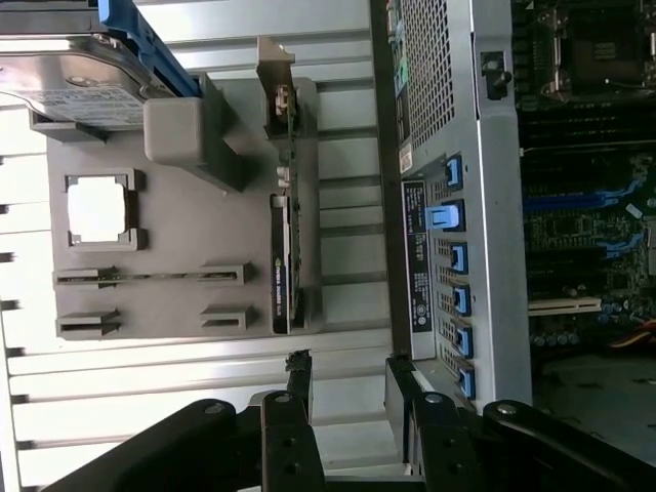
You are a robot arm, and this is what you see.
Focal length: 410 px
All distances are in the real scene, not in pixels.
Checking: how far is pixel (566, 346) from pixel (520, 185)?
0.213 metres.
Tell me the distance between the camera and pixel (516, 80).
0.310 metres.
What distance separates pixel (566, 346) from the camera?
0.316 metres.
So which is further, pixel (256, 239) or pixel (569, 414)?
Pixel (256, 239).
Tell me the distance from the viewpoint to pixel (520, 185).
0.166 metres.
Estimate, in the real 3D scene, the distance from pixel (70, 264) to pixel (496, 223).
0.320 metres.
